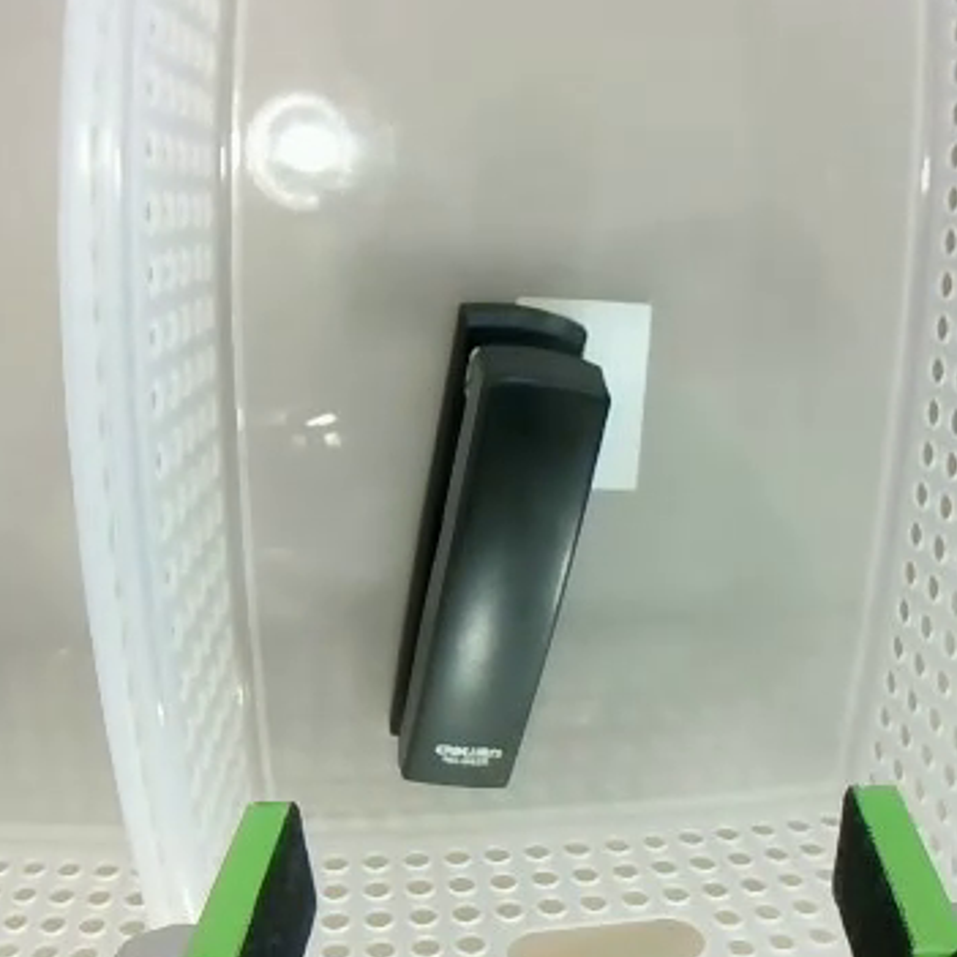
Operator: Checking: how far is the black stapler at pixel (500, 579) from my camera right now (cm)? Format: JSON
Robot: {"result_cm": 21.6}
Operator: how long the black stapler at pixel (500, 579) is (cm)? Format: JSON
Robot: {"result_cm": 12.0}
